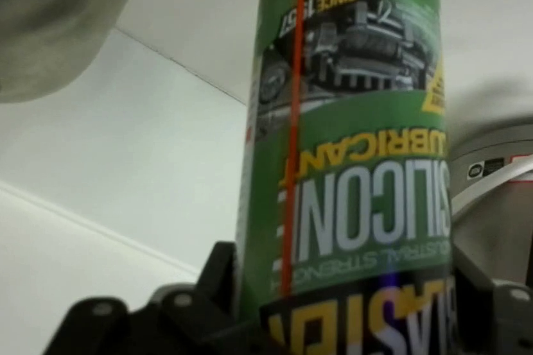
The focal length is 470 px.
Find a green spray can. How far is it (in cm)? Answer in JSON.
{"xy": [365, 312], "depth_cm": 11.0}
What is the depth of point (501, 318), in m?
0.10
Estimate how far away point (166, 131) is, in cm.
39.3
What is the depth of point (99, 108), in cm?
37.2
